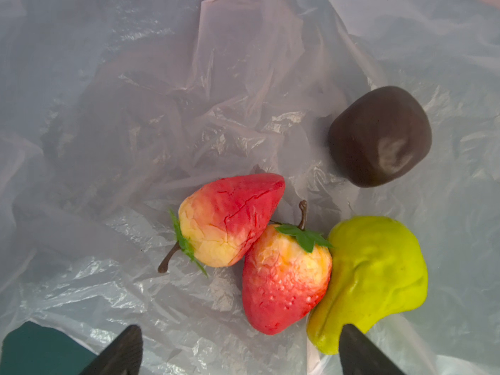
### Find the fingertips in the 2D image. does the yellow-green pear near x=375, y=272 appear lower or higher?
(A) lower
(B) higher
(B)

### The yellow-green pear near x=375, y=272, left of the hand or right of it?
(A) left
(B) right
(B)

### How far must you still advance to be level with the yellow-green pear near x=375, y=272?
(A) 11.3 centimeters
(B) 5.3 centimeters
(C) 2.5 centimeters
(B)

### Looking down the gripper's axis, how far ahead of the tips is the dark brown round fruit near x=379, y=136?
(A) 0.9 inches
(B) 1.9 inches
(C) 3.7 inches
(C)

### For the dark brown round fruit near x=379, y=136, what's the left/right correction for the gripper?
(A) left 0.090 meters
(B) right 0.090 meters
(B)

